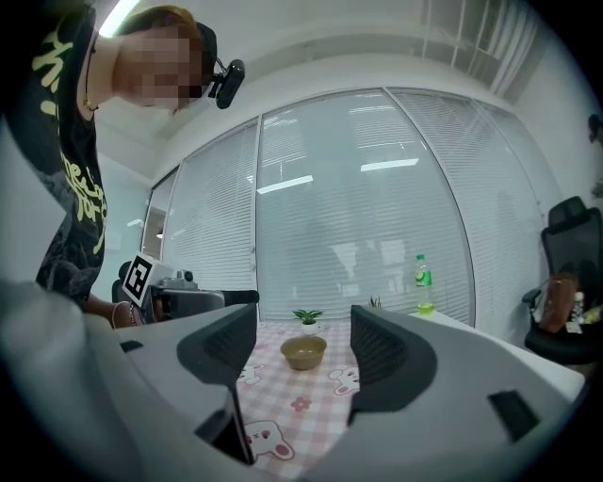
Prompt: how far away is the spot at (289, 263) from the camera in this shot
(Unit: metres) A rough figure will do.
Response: 0.69

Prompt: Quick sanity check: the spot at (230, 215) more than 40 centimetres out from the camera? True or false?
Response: true

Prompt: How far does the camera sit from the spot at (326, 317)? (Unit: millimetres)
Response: 600

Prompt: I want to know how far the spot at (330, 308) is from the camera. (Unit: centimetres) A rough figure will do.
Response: 60

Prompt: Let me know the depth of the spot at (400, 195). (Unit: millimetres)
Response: 603

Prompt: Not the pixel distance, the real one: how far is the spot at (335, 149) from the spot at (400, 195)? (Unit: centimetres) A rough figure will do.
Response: 45

